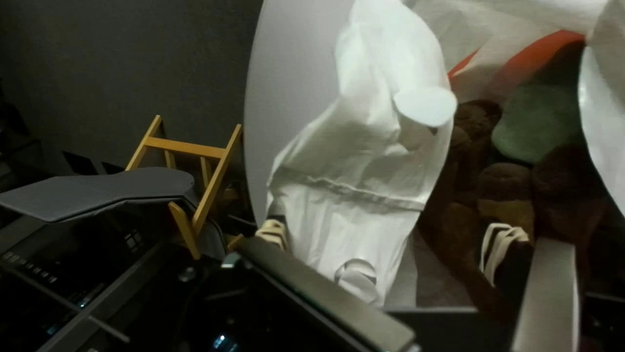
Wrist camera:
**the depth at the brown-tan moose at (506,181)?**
19.7 centimetres

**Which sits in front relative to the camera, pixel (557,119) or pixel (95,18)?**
Pixel (557,119)

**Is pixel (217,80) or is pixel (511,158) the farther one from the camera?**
Pixel (217,80)

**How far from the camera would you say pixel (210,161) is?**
199.1 centimetres

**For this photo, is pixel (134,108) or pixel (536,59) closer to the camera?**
Pixel (536,59)

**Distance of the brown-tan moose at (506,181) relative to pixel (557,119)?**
4.1 centimetres

